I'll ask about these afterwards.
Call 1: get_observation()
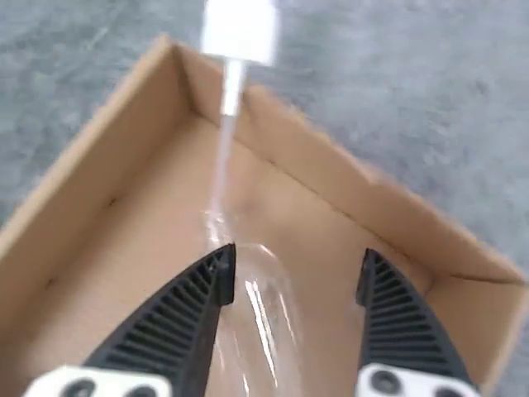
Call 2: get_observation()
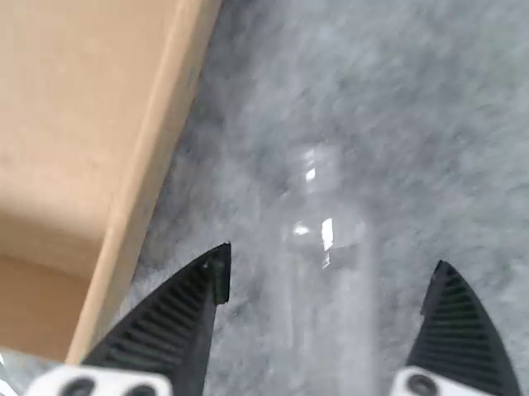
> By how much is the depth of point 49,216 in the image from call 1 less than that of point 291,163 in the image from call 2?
1.1 inches.
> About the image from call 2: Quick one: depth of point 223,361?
~6.9 inches.
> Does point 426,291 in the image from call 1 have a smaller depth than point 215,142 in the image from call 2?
No.
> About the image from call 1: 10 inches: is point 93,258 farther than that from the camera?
No.
